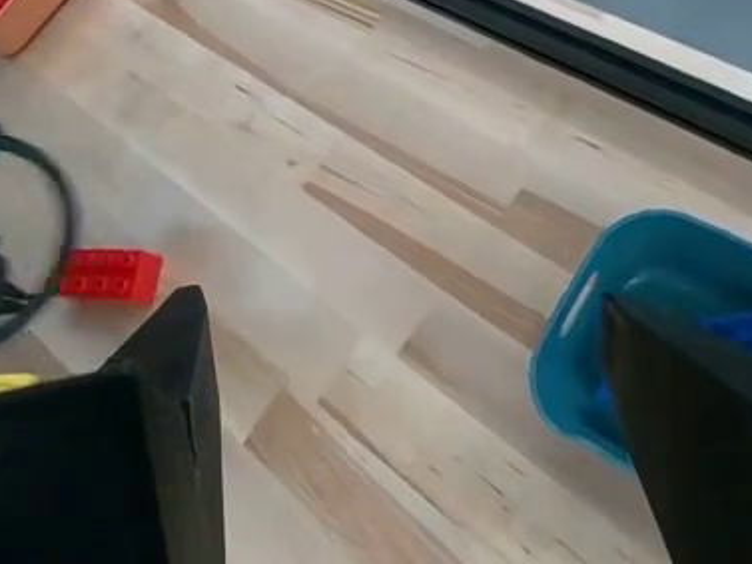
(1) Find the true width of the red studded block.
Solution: 0.030 m
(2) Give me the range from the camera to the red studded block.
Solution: 0.398 m
